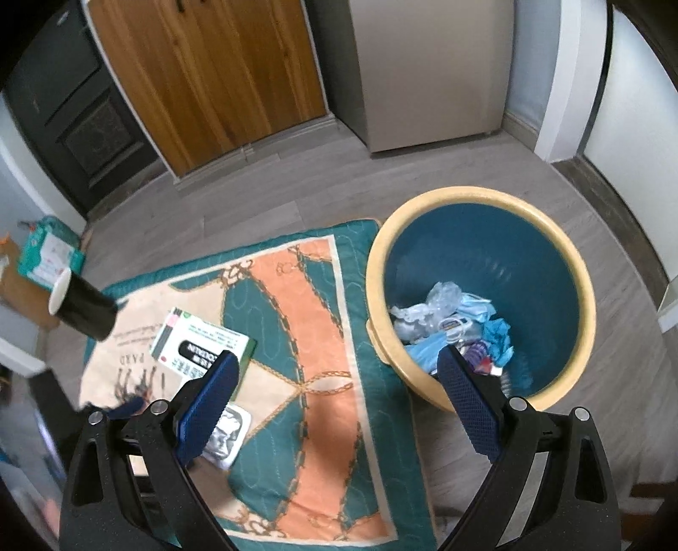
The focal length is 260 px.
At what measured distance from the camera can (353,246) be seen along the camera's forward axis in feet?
0.951

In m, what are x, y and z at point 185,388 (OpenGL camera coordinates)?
(-0.056, -0.039, -0.077)

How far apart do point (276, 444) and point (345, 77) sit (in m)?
0.844

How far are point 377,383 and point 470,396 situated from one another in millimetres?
146

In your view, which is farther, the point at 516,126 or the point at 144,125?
the point at 516,126

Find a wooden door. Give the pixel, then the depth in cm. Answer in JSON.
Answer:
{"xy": [212, 76], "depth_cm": 53.0}

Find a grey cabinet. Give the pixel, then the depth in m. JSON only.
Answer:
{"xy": [428, 72], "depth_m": 0.510}

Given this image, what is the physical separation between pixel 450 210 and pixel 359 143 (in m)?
0.646

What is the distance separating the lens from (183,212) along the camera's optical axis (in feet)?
2.596

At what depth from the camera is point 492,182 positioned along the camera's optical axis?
0.637 metres

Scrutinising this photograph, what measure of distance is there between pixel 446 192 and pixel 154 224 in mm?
997

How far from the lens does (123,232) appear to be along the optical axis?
0.851 metres

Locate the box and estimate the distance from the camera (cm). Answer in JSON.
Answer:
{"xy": [190, 343], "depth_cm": 24.6}

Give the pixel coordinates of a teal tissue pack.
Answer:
(46, 251)

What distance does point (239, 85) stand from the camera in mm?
593

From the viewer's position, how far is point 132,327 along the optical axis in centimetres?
29.7

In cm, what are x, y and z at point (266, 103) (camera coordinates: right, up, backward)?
(-23.6, 57.3, -67.9)

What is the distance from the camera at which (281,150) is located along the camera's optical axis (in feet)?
2.815

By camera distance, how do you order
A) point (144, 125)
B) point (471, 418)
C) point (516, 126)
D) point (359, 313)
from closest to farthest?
point (471, 418), point (359, 313), point (144, 125), point (516, 126)

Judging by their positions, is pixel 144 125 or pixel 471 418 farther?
pixel 144 125

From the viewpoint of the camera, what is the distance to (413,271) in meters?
0.356

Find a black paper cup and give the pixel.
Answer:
[83,302]

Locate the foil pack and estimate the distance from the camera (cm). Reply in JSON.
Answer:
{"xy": [229, 437], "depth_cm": 20.7}
